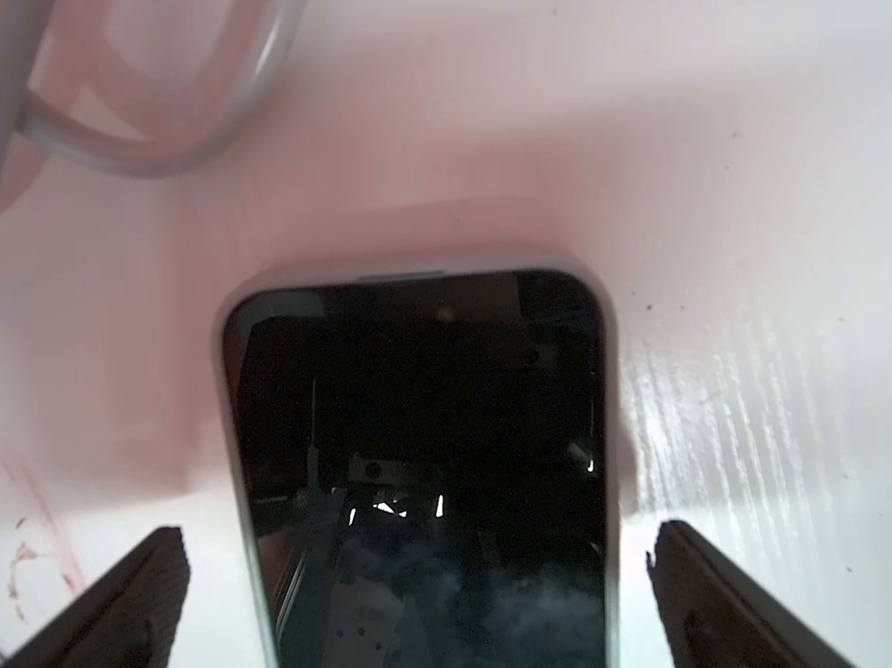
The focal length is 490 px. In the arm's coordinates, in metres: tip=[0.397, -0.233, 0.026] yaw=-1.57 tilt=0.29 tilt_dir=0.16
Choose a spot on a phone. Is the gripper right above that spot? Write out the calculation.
Phone: pixel (418, 393)
Where the gripper would land: (420, 542)
Error right in the image: about 0.000 m
Error up in the image: about 0.030 m
Image right, in the arm's axes = (cos(yaw), sin(yaw)) = (cos(-1.57), sin(-1.57)) = (0.001, -1.000)
Image up, in the arm's axes = (-sin(yaw), cos(yaw)) = (1.000, 0.001)
Move = error right * image right + error up * image up = 0.000 * (0.001, -1.000) + 0.030 * (1.000, 0.001) = (0.030, 0.000) m
Target = tip + move = (0.397, -0.233) + (0.030, 0.000) = (0.427, -0.233) m
Distance to move = sqrt(0.030^2 + 0.000^2) = 0.030 m
Lined up (within 0.02 m)? 0.030 >= 0.02, so no
